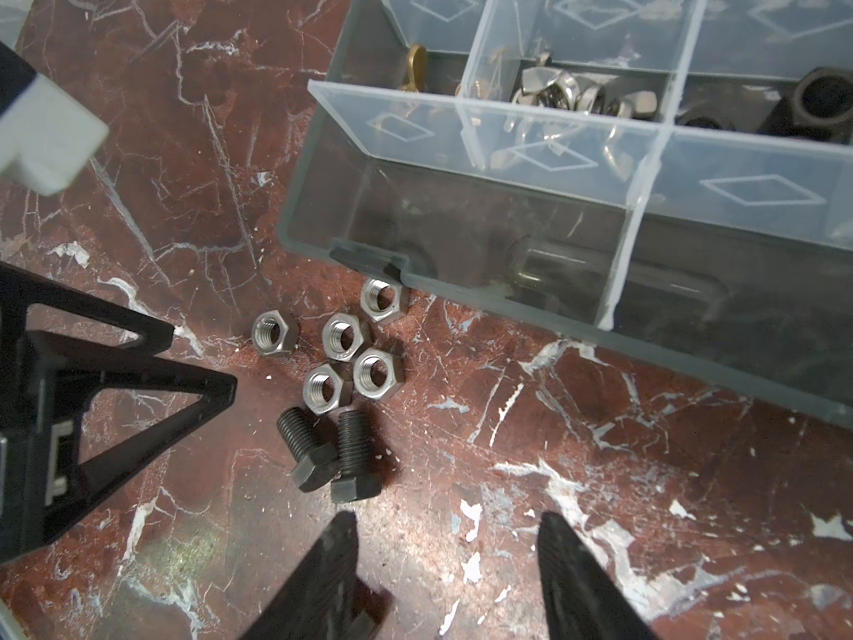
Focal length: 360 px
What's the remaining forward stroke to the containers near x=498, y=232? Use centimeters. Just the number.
12.6

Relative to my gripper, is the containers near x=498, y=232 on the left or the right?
right

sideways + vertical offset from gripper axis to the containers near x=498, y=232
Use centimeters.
right 3.1 / up 4.2

